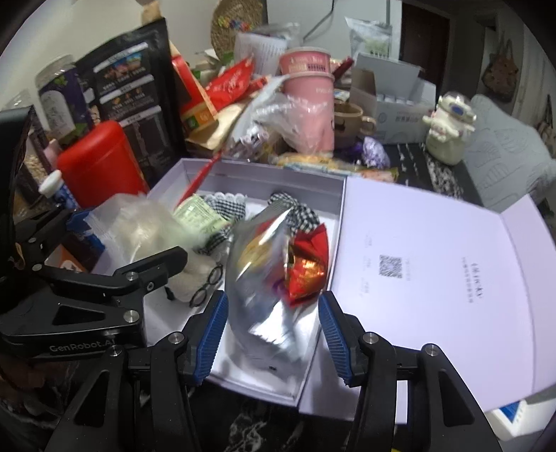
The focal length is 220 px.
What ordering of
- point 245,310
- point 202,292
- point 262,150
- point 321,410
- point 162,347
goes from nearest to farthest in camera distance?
point 162,347 → point 321,410 → point 245,310 → point 202,292 → point 262,150

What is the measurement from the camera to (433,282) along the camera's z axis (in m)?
0.133

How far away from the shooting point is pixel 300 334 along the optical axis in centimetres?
17.7

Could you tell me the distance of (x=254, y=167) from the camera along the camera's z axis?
0.839ft

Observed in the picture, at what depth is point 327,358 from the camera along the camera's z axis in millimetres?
113

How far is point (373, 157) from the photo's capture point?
1.019ft

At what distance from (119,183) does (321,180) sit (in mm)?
241

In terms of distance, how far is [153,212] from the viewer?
0.139 m

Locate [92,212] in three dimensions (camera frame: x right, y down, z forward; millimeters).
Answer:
(-151, -14, 130)

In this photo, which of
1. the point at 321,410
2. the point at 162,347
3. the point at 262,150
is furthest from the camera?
the point at 262,150

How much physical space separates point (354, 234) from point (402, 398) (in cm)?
13.3

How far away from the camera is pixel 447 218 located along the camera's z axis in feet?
0.570

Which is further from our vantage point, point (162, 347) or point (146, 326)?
point (146, 326)

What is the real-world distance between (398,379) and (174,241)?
0.160 metres

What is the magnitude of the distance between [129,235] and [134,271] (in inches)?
1.40

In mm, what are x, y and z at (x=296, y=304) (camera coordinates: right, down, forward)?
(15, 63, 167)

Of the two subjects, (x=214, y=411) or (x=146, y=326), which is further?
(x=146, y=326)

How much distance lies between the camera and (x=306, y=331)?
0.179 m

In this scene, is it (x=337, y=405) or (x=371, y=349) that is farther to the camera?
(x=337, y=405)

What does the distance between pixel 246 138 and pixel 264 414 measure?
1.001ft

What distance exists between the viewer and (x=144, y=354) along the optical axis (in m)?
0.064

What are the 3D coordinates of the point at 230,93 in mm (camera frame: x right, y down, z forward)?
(-82, -235, 327)

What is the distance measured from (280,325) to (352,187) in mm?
155
